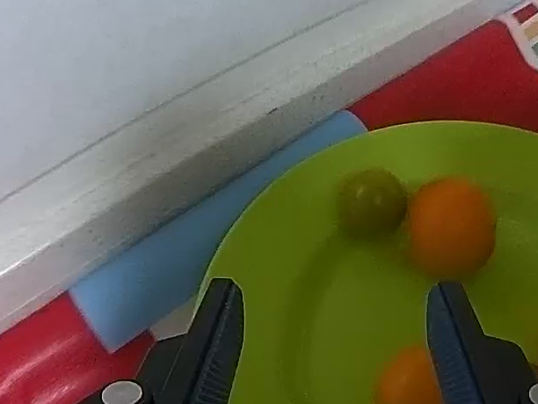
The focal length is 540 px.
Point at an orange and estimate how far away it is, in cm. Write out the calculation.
Pixel: (451, 212)
Opposite edges: (408, 230), (495, 226)
Size in the image = sqrt((495 - 408)^2 + (230 - 226)^2) = 87 px
Physical size ≈ 3.6 cm
Distance from the camera = focal length * physical size / size in the image = 540 * 3.6 / 87 = 22.3 cm
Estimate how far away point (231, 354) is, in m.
0.107
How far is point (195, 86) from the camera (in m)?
0.220
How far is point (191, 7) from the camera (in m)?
0.196
